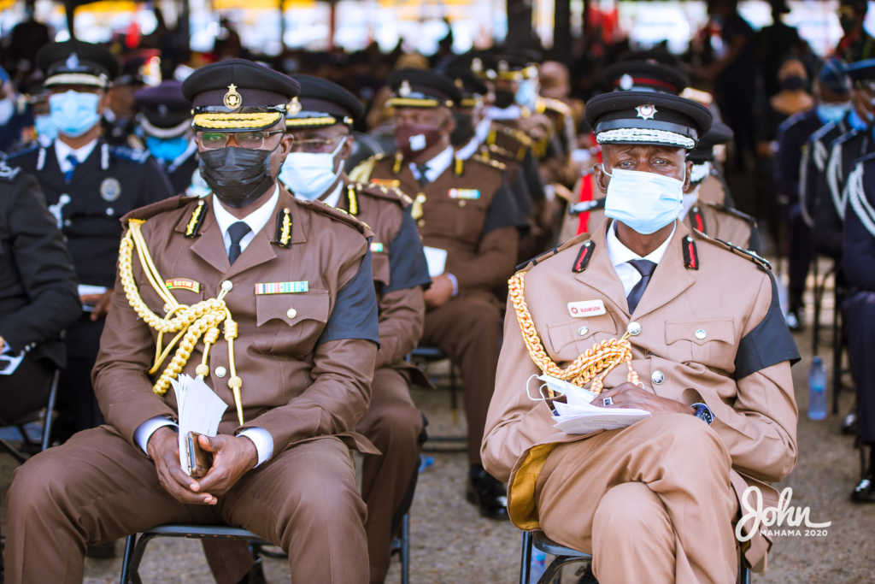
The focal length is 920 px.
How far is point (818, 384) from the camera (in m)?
5.16
